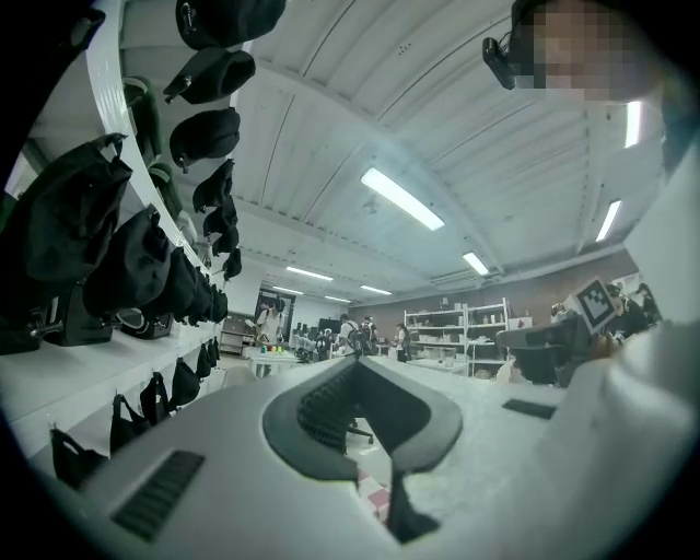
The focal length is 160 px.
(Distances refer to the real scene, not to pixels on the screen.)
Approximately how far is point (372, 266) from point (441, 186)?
2.784 metres

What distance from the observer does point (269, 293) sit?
4810mm

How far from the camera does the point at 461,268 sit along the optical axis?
3759mm

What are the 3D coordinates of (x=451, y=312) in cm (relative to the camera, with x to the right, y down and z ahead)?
(263.3, 92.9, 394.0)

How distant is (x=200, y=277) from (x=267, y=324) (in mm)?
2111

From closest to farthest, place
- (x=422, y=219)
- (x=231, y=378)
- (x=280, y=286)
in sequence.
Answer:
1. (x=231, y=378)
2. (x=422, y=219)
3. (x=280, y=286)

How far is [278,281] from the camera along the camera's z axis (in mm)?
4900

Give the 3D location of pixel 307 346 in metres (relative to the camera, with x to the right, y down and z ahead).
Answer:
(-1.485, 2.330, 5.223)

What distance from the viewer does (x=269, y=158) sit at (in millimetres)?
1503

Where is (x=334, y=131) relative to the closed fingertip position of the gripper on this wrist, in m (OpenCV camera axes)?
(-0.174, -1.417, 1.129)

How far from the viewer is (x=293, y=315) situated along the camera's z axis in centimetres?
524.3

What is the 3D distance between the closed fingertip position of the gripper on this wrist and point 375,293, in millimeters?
5293

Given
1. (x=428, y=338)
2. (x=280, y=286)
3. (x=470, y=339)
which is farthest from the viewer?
(x=280, y=286)

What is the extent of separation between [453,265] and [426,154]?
9.937 feet

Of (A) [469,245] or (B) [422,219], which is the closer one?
(B) [422,219]

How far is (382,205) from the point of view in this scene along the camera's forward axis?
2148mm

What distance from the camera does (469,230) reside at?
2.038 m

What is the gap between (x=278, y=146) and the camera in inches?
53.87

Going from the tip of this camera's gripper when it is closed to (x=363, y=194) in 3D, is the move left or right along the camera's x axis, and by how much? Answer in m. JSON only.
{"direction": "right", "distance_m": 0.144}

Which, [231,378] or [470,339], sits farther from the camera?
[470,339]

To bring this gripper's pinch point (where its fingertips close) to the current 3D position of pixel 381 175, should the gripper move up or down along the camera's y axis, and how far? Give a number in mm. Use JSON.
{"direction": "up", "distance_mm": 957}

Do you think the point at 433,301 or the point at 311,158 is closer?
the point at 311,158

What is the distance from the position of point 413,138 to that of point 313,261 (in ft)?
11.628

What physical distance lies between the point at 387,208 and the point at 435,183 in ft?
2.727

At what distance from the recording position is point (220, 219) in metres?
0.642

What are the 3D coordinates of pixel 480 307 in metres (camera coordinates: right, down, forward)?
(3.133, 0.745, 3.380)

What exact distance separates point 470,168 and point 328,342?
2.460 metres
